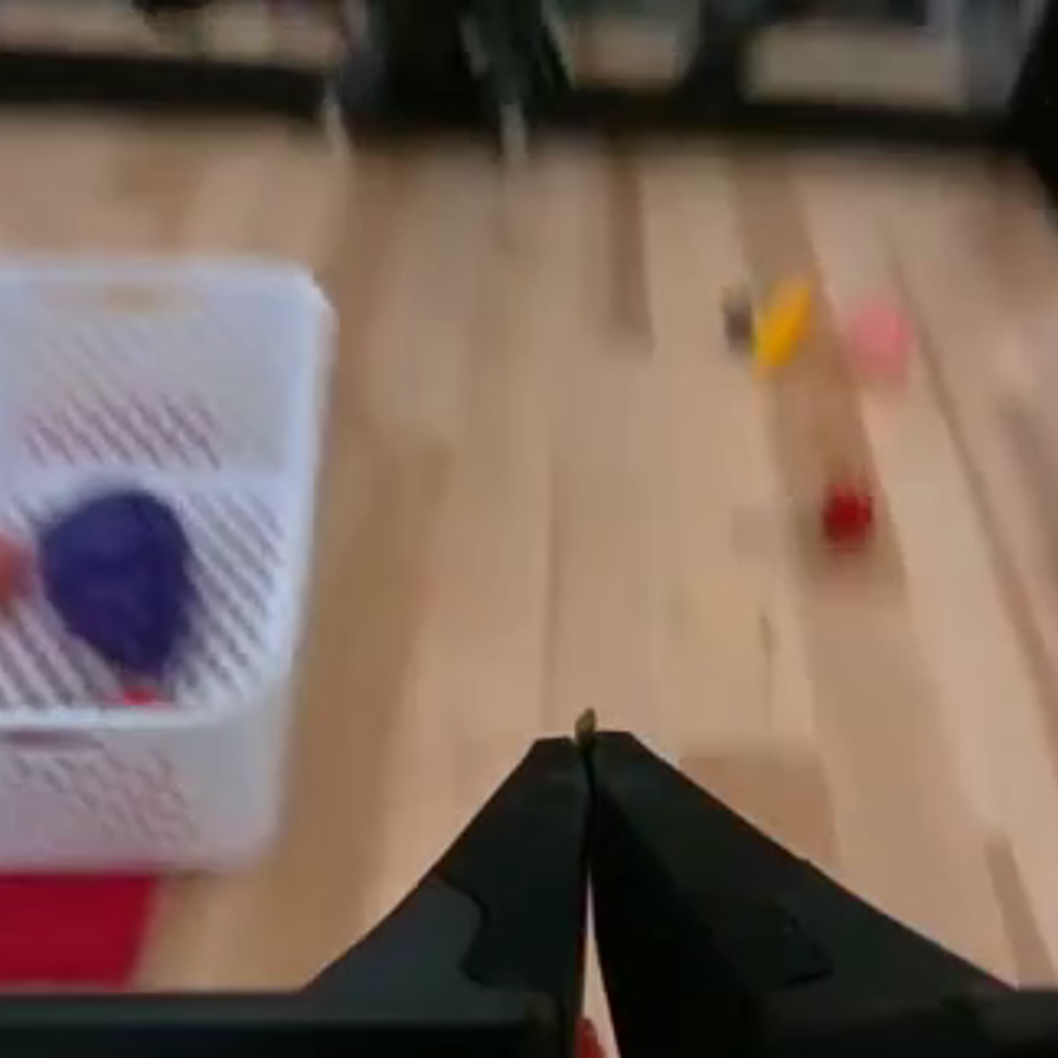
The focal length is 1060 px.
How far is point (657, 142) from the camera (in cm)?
65.1
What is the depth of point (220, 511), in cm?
40.7
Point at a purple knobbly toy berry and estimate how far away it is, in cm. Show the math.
Pixel: (119, 560)
Edge pixels: (117, 491), (117, 667)
Size in the image = 667 - 491 = 176 px
Real size ≈ 5.6 cm
Depth = focal length * real size / size in the image = 1060 * 5.6 / 176 = 33.7 cm
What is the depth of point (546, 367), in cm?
48.5
